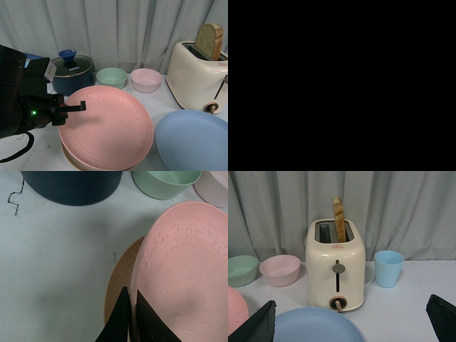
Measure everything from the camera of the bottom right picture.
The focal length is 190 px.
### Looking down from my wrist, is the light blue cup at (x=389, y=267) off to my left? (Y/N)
N

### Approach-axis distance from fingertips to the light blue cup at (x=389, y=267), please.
Approx. 32.0 centimeters

